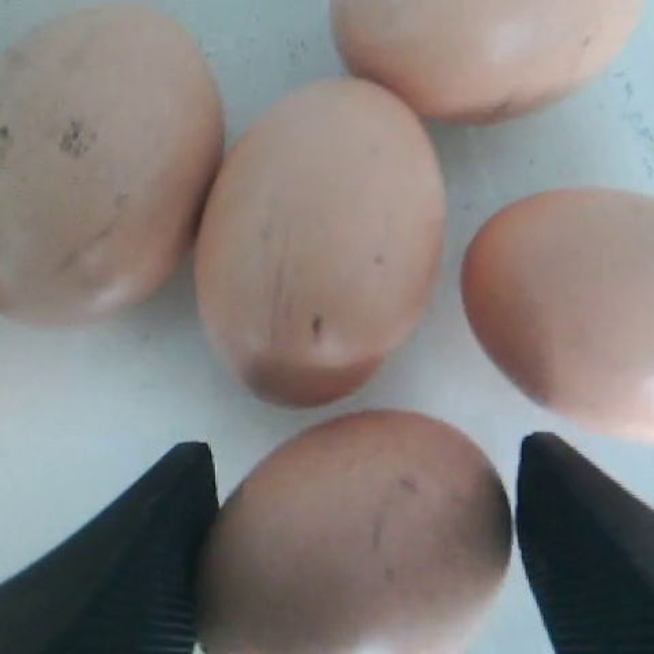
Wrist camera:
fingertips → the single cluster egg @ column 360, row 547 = 27 millimetres
